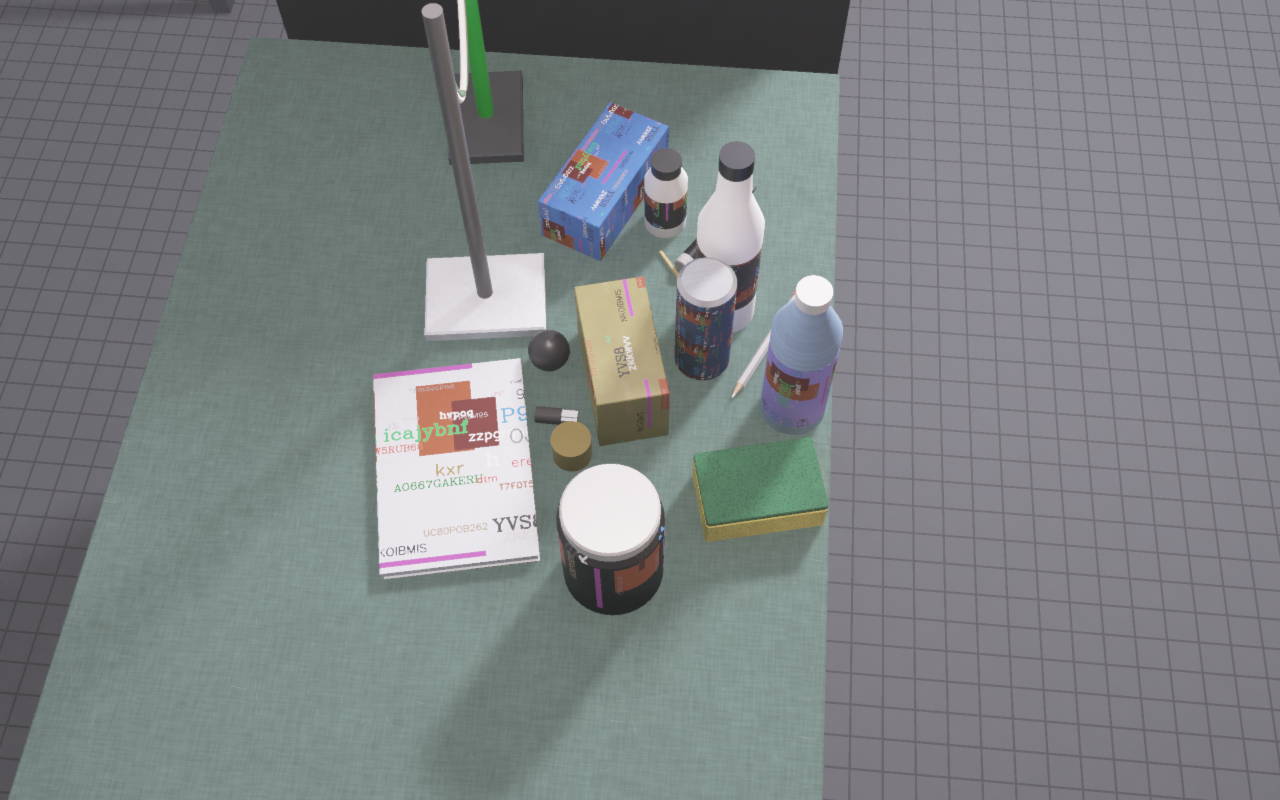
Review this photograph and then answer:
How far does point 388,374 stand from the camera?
1269mm

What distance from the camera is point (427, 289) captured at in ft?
4.313

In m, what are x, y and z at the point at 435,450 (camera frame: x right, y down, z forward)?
(-0.187, 0.046, 1.229)

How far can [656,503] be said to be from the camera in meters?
1.073

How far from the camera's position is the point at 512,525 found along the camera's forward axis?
3.909 feet

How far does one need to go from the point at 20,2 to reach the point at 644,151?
6.775 ft

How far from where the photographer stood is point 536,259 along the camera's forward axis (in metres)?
1.332

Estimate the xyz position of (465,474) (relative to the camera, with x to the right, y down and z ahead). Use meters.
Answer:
(-0.158, 0.068, 1.217)

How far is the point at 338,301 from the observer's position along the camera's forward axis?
1.326 metres

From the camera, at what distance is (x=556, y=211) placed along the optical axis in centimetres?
131.3

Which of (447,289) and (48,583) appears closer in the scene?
(447,289)

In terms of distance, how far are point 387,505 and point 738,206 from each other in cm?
40.9

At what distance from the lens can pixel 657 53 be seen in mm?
1628

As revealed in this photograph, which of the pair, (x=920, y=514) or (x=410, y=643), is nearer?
(x=410, y=643)

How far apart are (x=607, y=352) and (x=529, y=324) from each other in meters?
0.123

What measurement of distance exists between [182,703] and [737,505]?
1.637 feet
